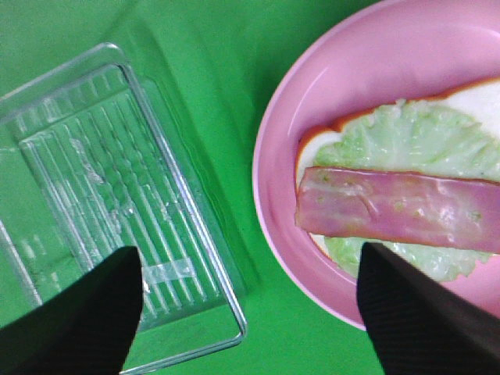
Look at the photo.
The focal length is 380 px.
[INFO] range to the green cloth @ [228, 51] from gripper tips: 17.6 centimetres
